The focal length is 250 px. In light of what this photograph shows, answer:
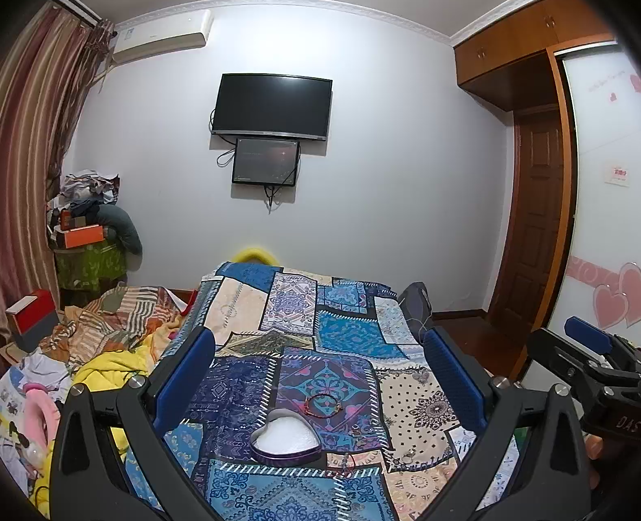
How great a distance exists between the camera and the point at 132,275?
4.960 feet

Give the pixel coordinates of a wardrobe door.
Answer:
[542, 223]

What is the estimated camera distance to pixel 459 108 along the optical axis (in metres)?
1.535

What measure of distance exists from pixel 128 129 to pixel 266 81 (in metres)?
1.068

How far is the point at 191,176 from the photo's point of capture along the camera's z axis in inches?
56.05

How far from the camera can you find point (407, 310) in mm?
1644

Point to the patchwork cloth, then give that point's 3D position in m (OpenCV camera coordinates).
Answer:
[351, 333], at (0.101, 0.236, 0.785)

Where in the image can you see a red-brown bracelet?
(323, 403)

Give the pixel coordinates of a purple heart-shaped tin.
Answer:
(285, 438)

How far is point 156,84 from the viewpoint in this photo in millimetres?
1178

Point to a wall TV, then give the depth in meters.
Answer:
[272,106], 1.321 meters

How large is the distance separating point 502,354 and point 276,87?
98.34 inches

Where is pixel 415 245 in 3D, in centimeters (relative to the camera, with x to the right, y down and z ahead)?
(71.1, -11.5, 178.1)

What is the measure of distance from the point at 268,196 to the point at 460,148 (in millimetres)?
1533

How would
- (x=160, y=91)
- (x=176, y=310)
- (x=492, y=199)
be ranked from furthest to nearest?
(x=492, y=199) > (x=160, y=91) > (x=176, y=310)

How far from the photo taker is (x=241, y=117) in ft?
4.293

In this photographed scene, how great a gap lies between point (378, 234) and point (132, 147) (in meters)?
1.912

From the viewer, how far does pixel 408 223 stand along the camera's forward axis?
1.726 metres

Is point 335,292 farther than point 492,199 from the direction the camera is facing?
No

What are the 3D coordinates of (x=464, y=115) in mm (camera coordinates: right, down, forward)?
(1193, -1195, 1555)

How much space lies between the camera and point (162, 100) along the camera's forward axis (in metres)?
1.229

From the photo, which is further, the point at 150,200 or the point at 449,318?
the point at 449,318
